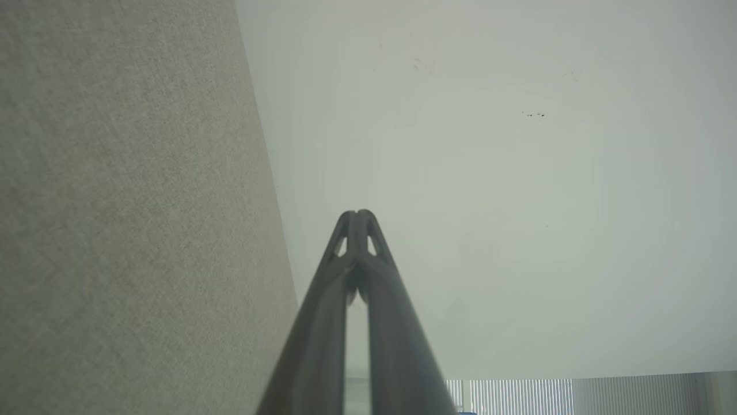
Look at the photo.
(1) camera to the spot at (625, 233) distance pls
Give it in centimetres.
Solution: approximately 74.7 cm
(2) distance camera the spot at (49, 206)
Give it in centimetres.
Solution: approximately 11.9 cm
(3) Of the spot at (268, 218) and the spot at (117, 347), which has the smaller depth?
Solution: the spot at (117, 347)
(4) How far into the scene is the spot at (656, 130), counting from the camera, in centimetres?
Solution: approximately 58.4 cm
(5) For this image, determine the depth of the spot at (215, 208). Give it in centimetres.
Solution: approximately 25.2 cm
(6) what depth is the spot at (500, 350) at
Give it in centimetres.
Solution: approximately 97.4 cm
